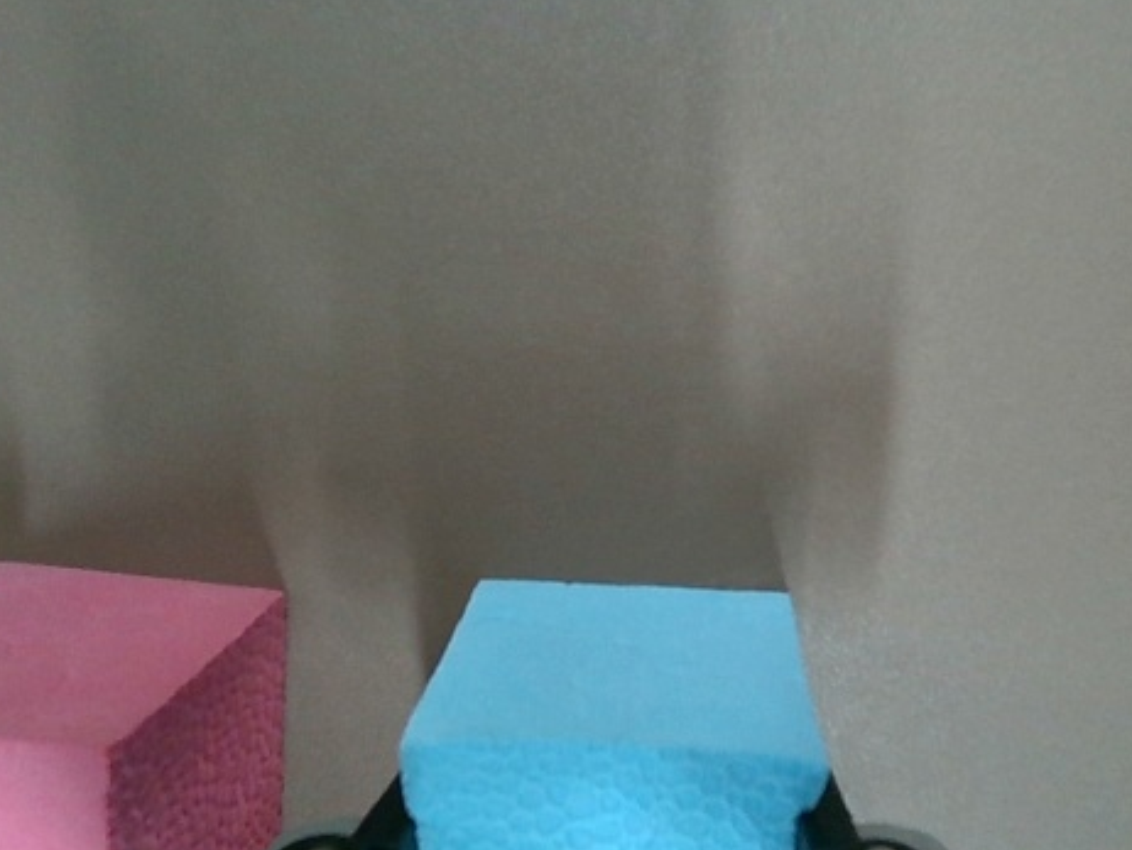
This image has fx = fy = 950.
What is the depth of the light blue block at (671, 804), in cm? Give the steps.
Real size ~ 5.2 cm
Edge pixels: (410, 804), (812, 804)
Size in the image = 812 - 410 = 402 px
Depth = focal length * real size / size in the image = 950 * 5.2 / 402 = 12.3 cm
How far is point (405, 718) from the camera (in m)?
0.185
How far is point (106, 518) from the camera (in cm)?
17.6
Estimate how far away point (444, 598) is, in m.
0.180
